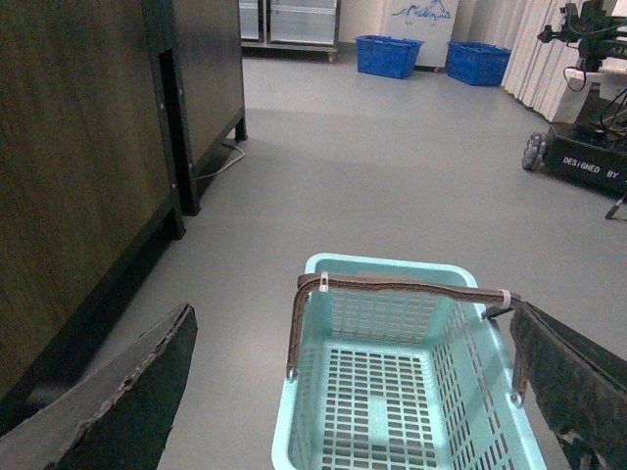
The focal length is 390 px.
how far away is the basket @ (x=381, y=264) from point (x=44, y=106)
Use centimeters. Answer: Estimated: 57.4 centimeters.
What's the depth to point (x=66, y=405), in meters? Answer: 0.064 meters.
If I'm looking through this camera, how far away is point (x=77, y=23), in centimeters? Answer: Looks like 62.2 centimeters.
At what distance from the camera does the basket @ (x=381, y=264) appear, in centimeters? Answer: It's 67.8 centimeters away.
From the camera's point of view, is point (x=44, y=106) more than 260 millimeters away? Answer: yes
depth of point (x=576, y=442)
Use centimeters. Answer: Close to 7.9 centimeters.
